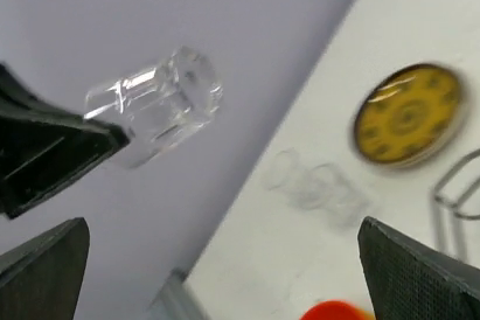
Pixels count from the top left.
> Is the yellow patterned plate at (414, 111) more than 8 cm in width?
yes
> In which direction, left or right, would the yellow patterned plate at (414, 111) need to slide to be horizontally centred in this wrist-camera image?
left
